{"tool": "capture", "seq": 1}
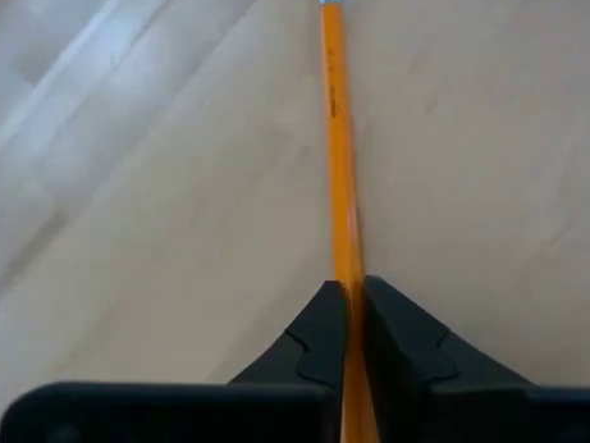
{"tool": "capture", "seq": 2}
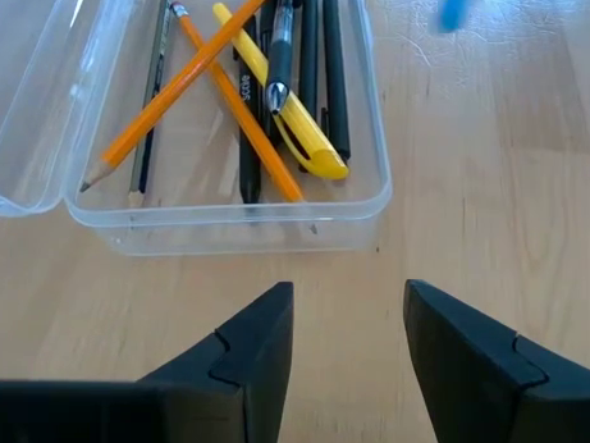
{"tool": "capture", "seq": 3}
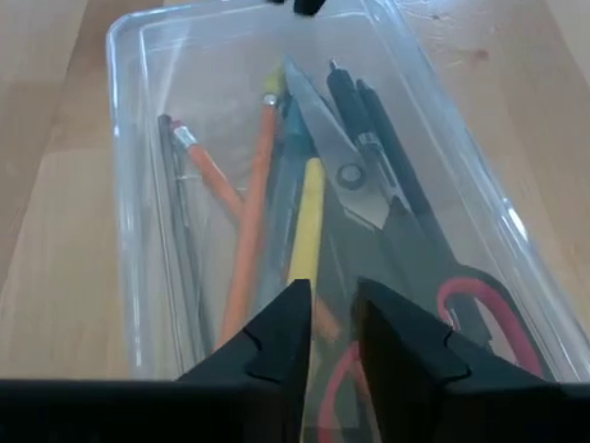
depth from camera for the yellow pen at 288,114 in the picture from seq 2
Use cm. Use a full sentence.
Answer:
The camera sees the yellow pen at 288,114 in the picture from seq 2 at a depth of 19 centimetres.
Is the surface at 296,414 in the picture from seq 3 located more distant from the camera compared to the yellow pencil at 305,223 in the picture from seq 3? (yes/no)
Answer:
No
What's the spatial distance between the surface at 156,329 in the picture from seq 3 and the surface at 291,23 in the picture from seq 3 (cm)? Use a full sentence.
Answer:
The surface at 291,23 in the picture from seq 3 lies at a distance from the surface at 156,329 in the picture from seq 3 of about 14 centimetres.
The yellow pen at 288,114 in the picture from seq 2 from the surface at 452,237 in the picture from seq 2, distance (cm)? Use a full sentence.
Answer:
Going straight from the yellow pen at 288,114 in the picture from seq 2 to the surface at 452,237 in the picture from seq 2 covers 9 centimetres.
